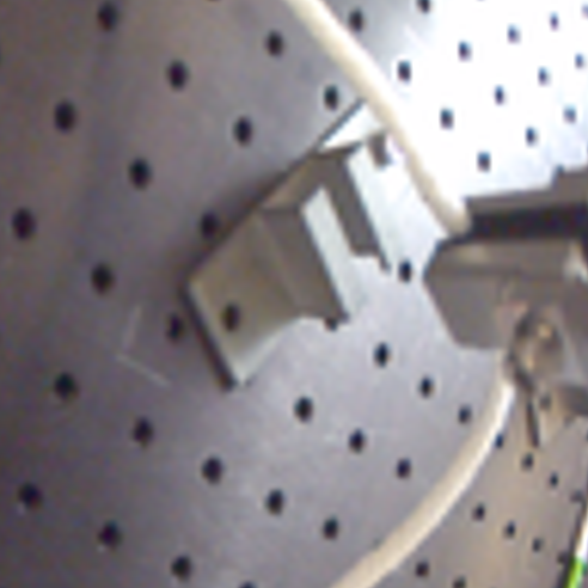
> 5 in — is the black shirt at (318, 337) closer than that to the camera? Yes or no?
I can't tell, because I don't see any black shirt.
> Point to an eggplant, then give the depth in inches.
No eggplant in view, so I can't say.
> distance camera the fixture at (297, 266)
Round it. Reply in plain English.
The range from the camera to the fixture at (297, 266) is 7 in.
